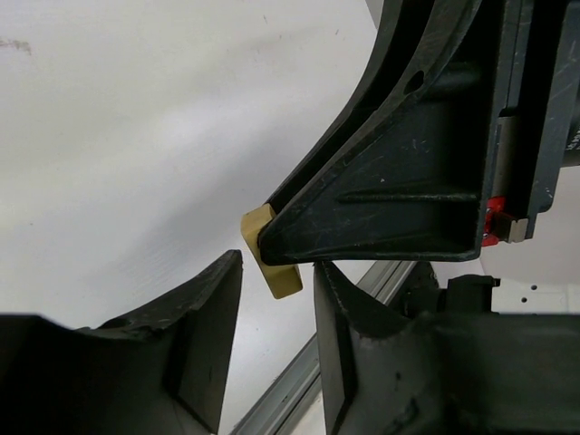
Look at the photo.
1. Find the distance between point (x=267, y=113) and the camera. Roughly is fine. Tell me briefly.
Roughly 433 mm.
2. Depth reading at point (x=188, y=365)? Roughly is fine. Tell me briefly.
Somewhere near 77 mm.
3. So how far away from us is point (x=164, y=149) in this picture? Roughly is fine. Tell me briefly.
Approximately 339 mm.
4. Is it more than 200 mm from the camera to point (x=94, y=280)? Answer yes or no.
yes
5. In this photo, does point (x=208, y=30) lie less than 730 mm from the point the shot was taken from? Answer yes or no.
yes
